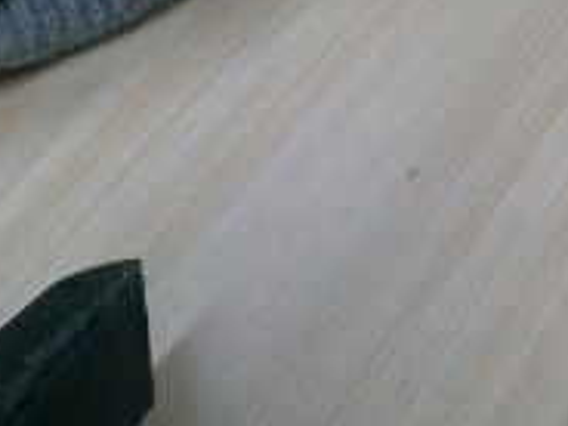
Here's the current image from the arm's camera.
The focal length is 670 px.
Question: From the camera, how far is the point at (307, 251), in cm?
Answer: It's 11.6 cm away.

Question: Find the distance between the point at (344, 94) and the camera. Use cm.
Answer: About 13.3 cm from the camera.

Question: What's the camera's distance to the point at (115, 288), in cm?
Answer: Somewhere near 8.2 cm.

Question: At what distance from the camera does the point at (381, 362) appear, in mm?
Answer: About 105 mm.

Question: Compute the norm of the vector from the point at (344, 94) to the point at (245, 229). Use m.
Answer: It's about 0.035 m.

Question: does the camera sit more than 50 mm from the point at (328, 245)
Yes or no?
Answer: Yes.

